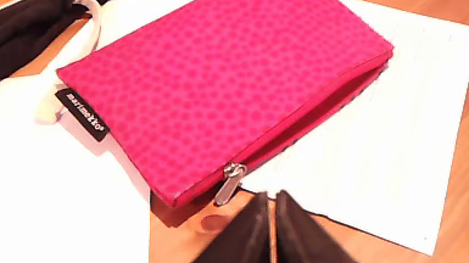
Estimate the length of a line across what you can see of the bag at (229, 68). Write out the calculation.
Actual size: about 12.7 cm
Opposite edges: (181, 8), (290, 142)
Apparent size = sqrt((290 - 181)^2 + (142 - 8)^2) = 173 px
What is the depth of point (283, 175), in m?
0.354
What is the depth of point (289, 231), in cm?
10.7
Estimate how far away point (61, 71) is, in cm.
38.3
